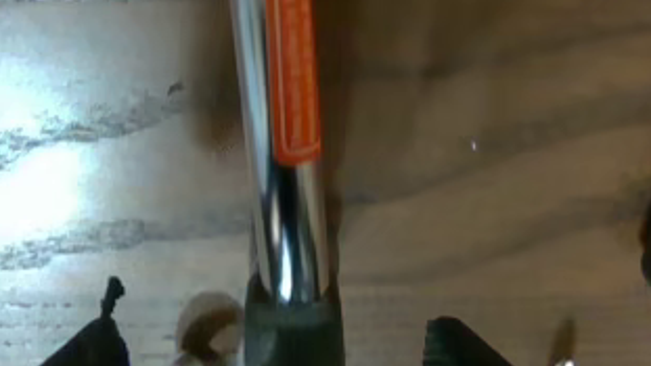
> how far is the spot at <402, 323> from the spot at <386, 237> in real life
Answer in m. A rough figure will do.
0.02 meters
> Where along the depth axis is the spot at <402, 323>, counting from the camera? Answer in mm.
146 millimeters
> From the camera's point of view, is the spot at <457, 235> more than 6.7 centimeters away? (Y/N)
Y
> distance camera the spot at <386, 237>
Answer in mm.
133 millimeters
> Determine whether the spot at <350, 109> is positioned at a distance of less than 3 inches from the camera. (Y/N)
N
